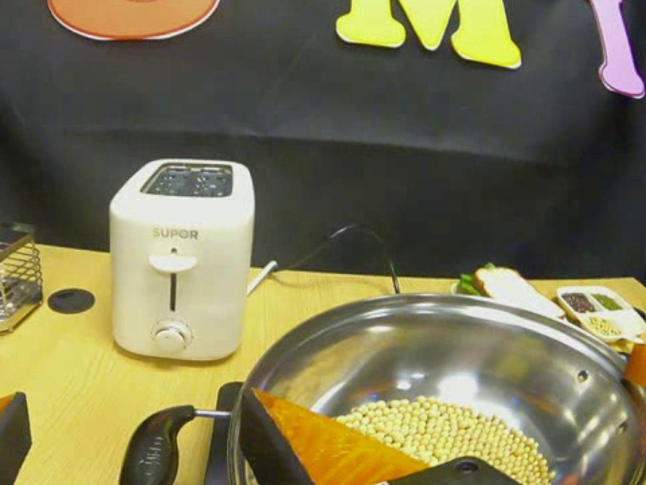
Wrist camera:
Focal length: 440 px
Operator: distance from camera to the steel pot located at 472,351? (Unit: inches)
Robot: Estimated at 13.3 inches.
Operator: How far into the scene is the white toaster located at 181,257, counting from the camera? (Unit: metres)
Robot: Roughly 0.326 metres.
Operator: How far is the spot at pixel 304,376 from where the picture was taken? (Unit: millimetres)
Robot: About 269 millimetres from the camera.
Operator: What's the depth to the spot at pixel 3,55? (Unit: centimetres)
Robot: It's 46.3 centimetres away.
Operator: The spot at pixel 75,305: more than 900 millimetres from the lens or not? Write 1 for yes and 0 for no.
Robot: 0
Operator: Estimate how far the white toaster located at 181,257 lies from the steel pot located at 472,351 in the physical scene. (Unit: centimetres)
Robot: About 25.8 centimetres.
